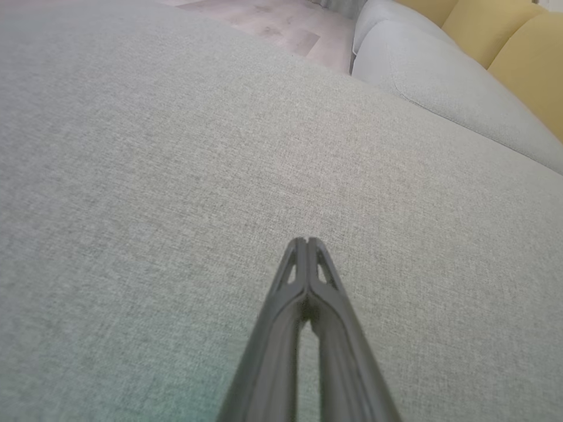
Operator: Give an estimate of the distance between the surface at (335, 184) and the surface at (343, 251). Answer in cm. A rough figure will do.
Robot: 5 cm
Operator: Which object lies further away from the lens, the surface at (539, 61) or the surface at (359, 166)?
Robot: the surface at (539, 61)
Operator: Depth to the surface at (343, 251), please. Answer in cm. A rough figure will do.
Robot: 16 cm
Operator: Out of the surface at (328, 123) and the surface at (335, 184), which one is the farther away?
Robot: the surface at (328, 123)
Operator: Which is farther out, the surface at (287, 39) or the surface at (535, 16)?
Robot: the surface at (287, 39)
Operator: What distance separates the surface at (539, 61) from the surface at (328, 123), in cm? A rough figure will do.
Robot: 129 cm
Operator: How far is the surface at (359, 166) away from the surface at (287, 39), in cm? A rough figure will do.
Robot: 186 cm
